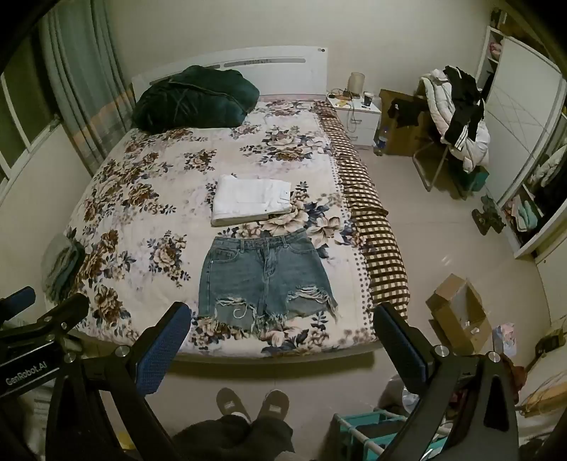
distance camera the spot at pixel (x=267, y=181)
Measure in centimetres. 93.9
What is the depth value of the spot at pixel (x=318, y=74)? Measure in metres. 1.551
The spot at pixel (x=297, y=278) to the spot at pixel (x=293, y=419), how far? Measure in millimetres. 786
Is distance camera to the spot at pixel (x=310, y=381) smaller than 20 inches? No.
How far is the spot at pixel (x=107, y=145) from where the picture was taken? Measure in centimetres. 135.1
